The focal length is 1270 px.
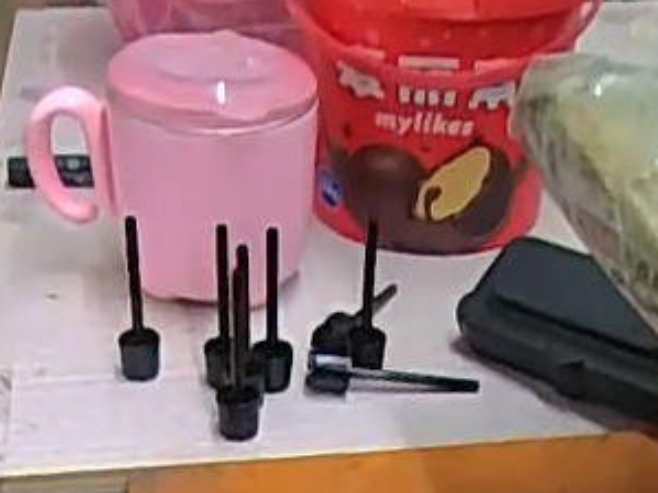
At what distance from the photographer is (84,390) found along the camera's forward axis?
46.8 cm

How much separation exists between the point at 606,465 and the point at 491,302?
0.084 meters

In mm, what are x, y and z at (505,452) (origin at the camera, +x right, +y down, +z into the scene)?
(60, 70, 429)

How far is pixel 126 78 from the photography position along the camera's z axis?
1.564ft

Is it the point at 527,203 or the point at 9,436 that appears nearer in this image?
the point at 9,436

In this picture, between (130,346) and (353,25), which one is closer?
(130,346)

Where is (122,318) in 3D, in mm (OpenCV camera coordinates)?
(-83, 29, 518)

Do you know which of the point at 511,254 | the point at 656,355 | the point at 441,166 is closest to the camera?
the point at 656,355

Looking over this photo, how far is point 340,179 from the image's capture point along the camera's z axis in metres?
0.565

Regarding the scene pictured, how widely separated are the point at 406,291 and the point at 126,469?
0.524ft

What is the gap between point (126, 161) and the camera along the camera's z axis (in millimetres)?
508

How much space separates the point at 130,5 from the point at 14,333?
0.251 m

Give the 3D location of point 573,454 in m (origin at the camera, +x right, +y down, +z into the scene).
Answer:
(0.083, 0.071, 0.428)

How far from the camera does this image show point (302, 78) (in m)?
0.481

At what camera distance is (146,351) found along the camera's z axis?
18.48 inches

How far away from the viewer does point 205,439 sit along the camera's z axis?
0.445 meters

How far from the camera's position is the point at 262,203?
0.529 m

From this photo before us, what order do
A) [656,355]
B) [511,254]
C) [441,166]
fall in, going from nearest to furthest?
1. [656,355]
2. [511,254]
3. [441,166]

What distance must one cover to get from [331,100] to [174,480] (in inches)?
7.35

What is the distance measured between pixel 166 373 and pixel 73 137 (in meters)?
0.167

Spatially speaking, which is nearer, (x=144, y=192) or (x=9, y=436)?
(x=9, y=436)

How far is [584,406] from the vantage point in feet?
1.496

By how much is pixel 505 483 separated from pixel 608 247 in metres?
0.147
